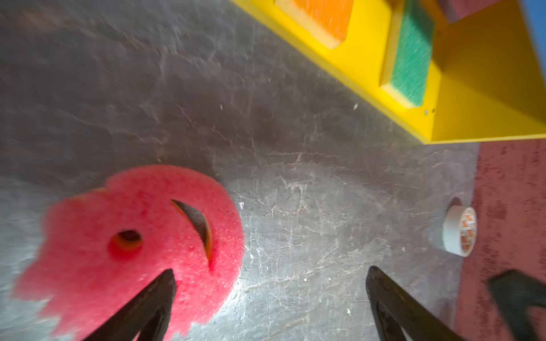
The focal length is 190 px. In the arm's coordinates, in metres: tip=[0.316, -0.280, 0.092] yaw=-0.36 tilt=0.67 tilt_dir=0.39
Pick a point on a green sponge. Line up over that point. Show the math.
Green sponge: at (411, 56)
Where the gripper would land: (236, 246)
Gap right in the image ≈ 0.229 m
Gap up in the image ≈ 0.177 m
Image right, in the arm's axes = (cos(yaw), sin(yaw)) = (cos(-0.36), sin(-0.36)) = (0.936, -0.352)
Image up, in the arm's axes = (-sin(yaw), cos(yaw)) = (0.352, 0.936)
Move = gap right · image right + gap up · image up = 0.229 · (0.936, -0.352) + 0.177 · (0.352, 0.936) = (0.277, 0.085) m
New position = tip + move = (0.316, -0.280) + (0.277, 0.085) = (0.593, -0.195) m
Length of the move = √(0.277² + 0.085²) = 0.290 m
Lined up before the move (within 0.02 m)? 0.290 ≥ 0.02, so no
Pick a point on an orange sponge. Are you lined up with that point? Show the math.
Orange sponge: at (325, 18)
Where the gripper would land: (236, 246)
Gap right in the image ≈ 0.084 m
Gap up in the image ≈ 0.174 m
Image right, in the arm's axes = (cos(yaw), sin(yaw)) = (cos(-0.36), sin(-0.36)) = (0.936, -0.352)
Image up, in the arm's axes = (-sin(yaw), cos(yaw)) = (0.352, 0.936)
Move = gap right · image right + gap up · image up = 0.084 · (0.936, -0.352) + 0.174 · (0.352, 0.936) = (0.140, 0.133) m
New position = tip + move = (0.316, -0.280) + (0.140, 0.133) = (0.456, -0.147) m
Length of the move = √(0.140² + 0.133²) = 0.193 m
Lined up (within 0.02 m)? 0.193 ≥ 0.02, so no
